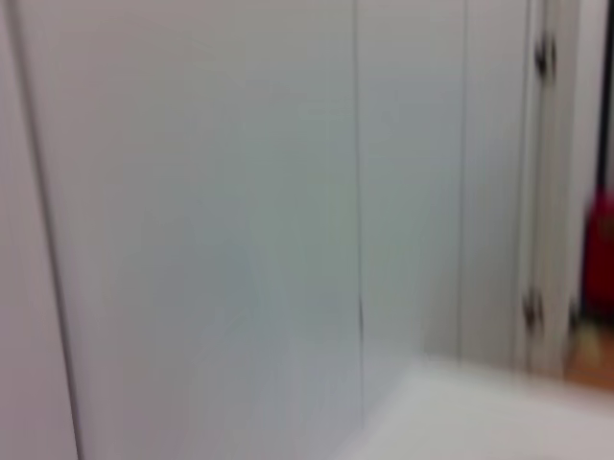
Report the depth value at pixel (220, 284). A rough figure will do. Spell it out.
Forty-five centimetres.

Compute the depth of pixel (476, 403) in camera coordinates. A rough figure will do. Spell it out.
Seventy-eight centimetres.

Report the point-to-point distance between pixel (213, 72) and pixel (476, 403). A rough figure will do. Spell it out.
Fifty-eight centimetres.

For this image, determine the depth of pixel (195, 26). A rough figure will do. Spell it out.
Forty-one centimetres.

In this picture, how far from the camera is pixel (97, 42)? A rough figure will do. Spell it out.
Thirty-four centimetres.

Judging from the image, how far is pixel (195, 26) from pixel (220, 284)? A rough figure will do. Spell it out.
Nineteen centimetres.

